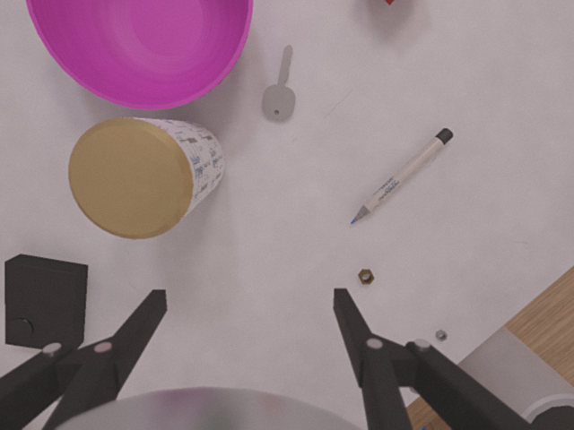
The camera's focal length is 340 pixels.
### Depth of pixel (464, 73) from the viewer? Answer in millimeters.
286mm

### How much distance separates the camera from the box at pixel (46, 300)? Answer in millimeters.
305mm

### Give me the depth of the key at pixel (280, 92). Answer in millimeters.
282mm

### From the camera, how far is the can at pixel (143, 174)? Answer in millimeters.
179mm

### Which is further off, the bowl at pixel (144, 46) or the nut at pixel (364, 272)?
the nut

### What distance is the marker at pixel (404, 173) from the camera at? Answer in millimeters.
295mm

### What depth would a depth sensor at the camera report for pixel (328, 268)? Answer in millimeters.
326mm

